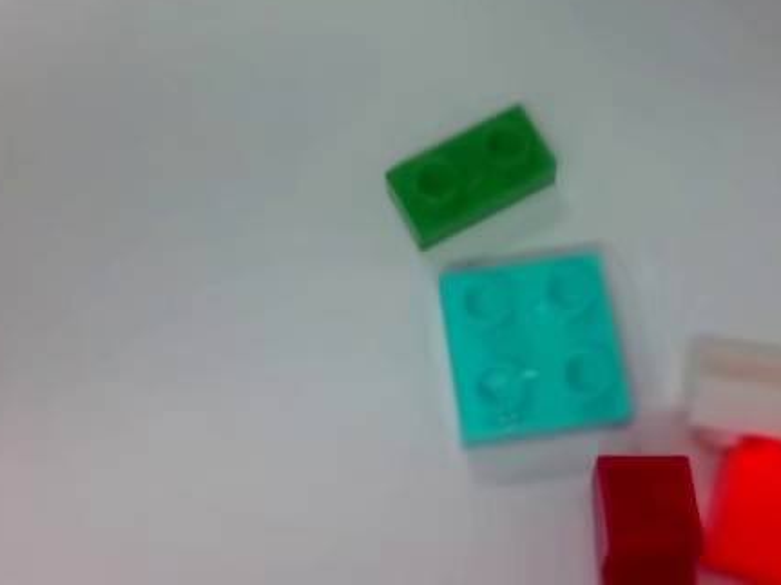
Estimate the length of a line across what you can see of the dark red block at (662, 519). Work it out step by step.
Actual size ~ 1.7 cm
Edges: (595, 519), (700, 519)
Apparent size = 700 - 595 = 105 px
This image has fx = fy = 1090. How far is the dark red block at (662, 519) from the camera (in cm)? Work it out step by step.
Depth = focal length * actual size / apparent size = 1090 * 1.7 / 105 = 17.6 cm
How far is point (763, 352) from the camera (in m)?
0.209
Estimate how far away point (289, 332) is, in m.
0.216
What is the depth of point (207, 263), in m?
0.222
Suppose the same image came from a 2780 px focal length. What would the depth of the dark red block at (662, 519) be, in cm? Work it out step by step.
Depth = focal length * actual size / apparent size = 2780 * 1.7 / 105 = 45.0 cm
